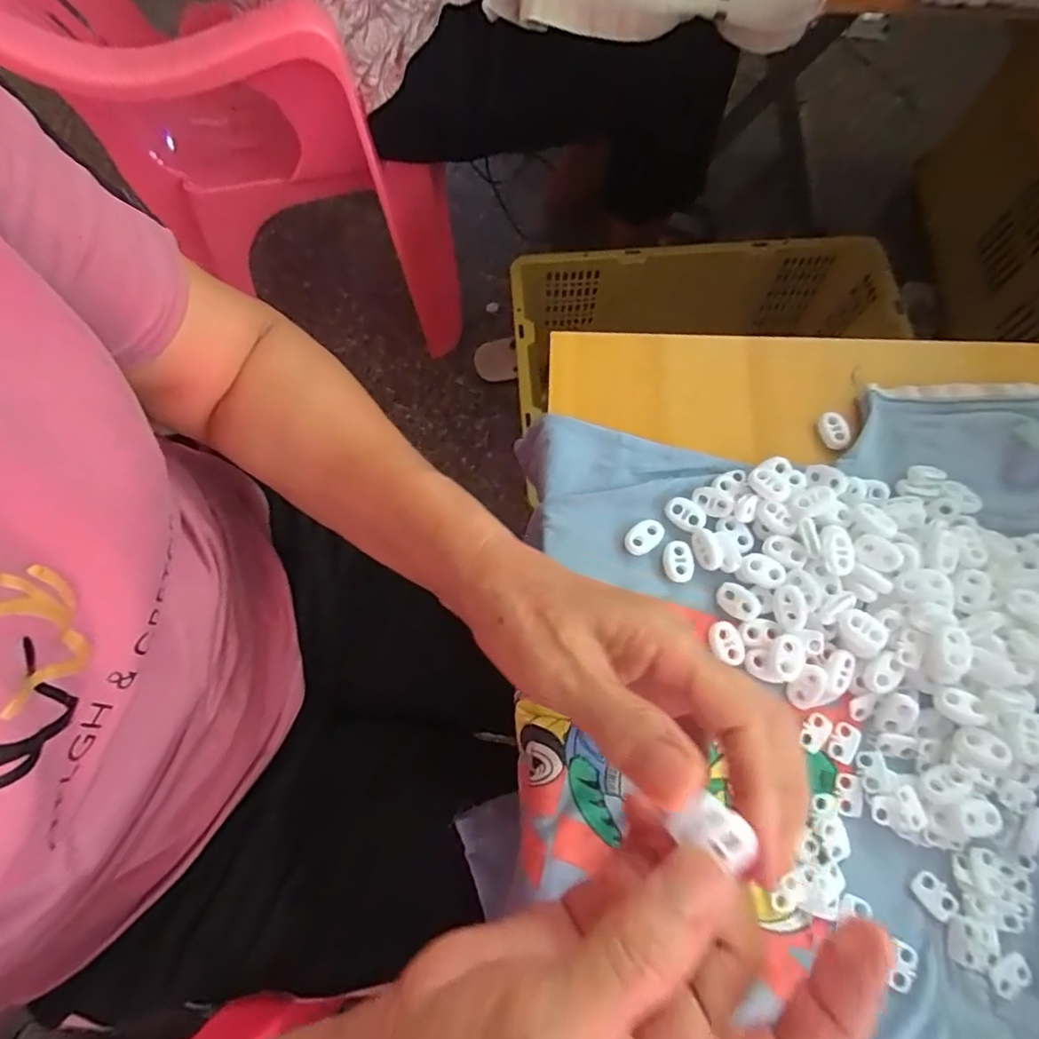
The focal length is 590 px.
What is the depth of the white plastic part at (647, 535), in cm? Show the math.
Opposite edges: (626, 551), (661, 523)
Physical span: about 2.4 cm
Apparent span = sqrt((661 - 626)^2 + (551 - 523)^2) = 45 px
Depth = focal length * physical span / apparent span = 590 * 2.4 / 45 = 31.5 cm
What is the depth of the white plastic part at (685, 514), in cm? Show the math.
Opposite edges: (667, 503), (704, 527)
Physical span: about 2.4 cm
Apparent span = sqrt((704 - 667)^2 + (527 - 503)^2) = 44 px
Depth = focal length * physical span / apparent span = 590 * 2.4 / 44 = 32.2 cm
